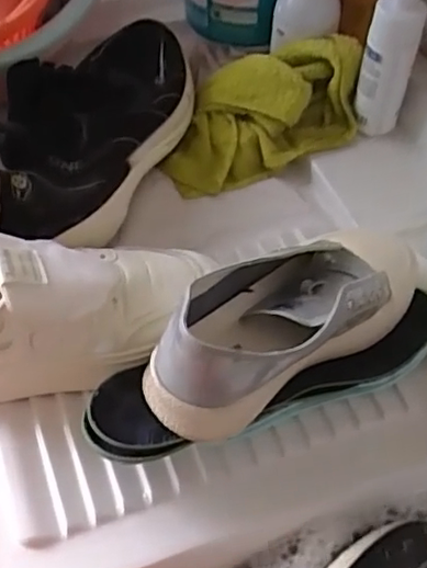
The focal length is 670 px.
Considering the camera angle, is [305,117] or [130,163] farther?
[305,117]

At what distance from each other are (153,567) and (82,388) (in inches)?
5.86

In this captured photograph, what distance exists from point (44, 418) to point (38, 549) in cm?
10.7

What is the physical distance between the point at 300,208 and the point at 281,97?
4.83 inches

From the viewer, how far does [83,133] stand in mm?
596

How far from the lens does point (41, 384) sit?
20.32 inches

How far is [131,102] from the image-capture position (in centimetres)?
66.6

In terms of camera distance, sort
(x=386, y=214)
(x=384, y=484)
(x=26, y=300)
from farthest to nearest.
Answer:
(x=386, y=214)
(x=384, y=484)
(x=26, y=300)

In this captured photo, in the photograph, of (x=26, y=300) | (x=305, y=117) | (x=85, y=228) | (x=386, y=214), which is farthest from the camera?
(x=305, y=117)

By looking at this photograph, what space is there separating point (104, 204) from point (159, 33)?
0.248 meters

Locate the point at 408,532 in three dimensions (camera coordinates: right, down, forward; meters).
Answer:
(0.147, 0.187, 0.495)

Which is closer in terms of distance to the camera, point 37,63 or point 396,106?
point 37,63

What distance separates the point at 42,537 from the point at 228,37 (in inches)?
23.57

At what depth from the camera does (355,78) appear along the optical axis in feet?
2.289

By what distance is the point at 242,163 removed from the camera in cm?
71.6

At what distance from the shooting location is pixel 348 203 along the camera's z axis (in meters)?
0.677

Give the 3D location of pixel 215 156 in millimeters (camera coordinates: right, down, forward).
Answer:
(2, -132, 700)

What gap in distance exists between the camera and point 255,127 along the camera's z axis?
0.712 m

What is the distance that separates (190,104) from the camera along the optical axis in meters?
0.730

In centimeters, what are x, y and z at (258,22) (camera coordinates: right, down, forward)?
(5.0, -29.3, 77.2)

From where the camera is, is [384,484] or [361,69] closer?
[384,484]

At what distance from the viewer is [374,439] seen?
1.734 feet

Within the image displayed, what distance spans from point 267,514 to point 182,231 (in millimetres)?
293
